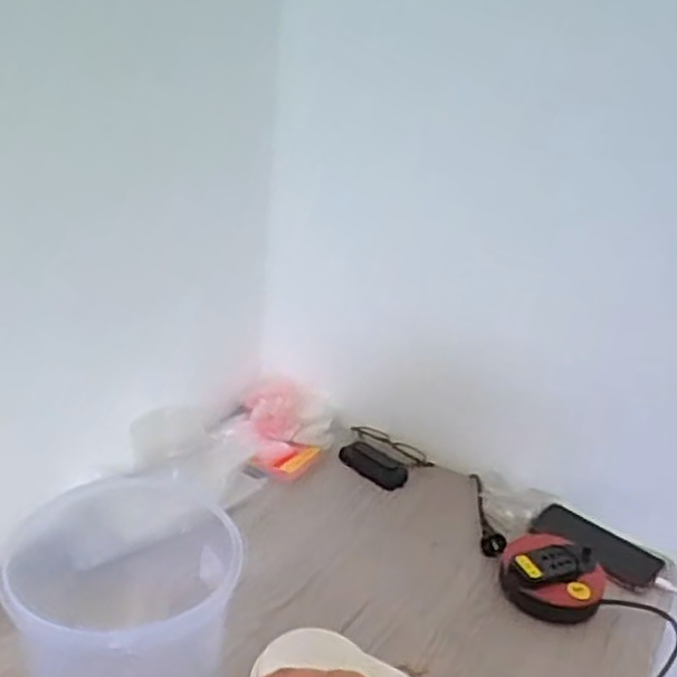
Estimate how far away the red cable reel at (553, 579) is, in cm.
92.0
